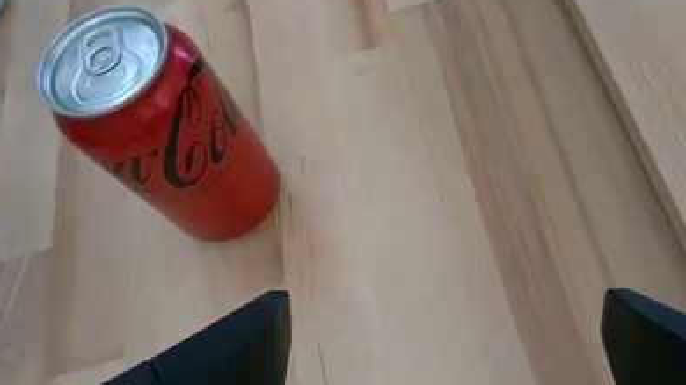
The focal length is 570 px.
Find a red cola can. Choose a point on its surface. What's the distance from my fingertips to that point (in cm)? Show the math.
Where the fingertips would meet: at (455, 309), depth ≈ 10.9 cm
Red cola can: at (148, 115), depth ≈ 22.0 cm
Ahead = object depth - fingertip depth = 22.0 - 10.9 = 11.1 cm
Right of the fingertips ≈ -10.7 cm
Down from the fingertips ≈ -5.6 cm
Total distance = sqrt(ahead^2 + right^2 + down^2) = sqrt(11.1^2 + (-10.7)^2 + (-5.6)^2) = 16.4 cm
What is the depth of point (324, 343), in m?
0.288
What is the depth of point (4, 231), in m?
0.350
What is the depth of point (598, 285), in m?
0.277
